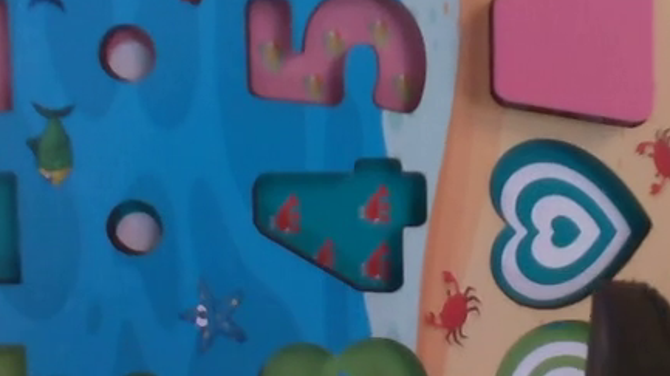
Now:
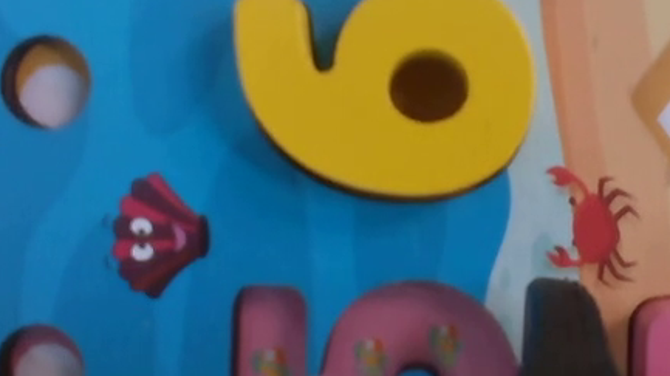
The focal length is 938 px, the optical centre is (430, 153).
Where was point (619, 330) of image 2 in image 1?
[483, 13]
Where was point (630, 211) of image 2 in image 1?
out of view
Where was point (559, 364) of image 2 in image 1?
on the gripper
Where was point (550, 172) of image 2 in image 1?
out of view
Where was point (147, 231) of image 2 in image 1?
out of view
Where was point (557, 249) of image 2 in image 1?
out of view
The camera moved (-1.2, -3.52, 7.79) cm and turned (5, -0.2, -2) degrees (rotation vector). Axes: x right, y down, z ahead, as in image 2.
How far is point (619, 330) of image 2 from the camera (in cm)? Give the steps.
Same point in image 1: (483, 13)
Lens distortion: small
Without the rotation = (483, 13) rotated by (-5, 0.2, 2) degrees = (489, 98)
Disparity in y = 98 - 330 = -232 px
Pixels from centre = 98 - 153 = -55 px
Depth = (focal length × move down - pixels from centre × move ahead) / disparity = (938 × (-3.52) - (-55) × 7.79) / (-232) = (-3301.76 - (-428.45)) / (-232) = -2873.31 / (-232) = 12.4 cm
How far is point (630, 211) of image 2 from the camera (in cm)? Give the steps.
Same point in image 1: out of view, so can't triangulate
Depth by eye ≈ 12.7 cm
